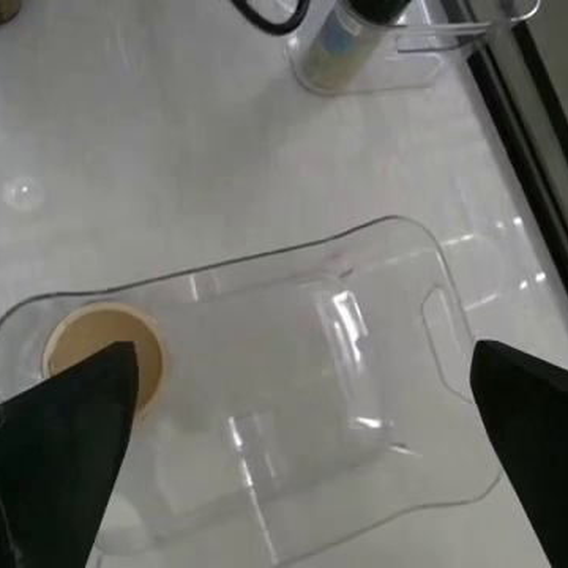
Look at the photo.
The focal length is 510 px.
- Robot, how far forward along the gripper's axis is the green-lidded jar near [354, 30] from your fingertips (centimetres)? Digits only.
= 30.4
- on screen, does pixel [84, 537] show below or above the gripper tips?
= below
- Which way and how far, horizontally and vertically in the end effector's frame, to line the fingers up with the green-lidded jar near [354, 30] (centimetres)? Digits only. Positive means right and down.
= +5.0, -9.6
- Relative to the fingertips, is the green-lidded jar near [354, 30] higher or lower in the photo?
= higher
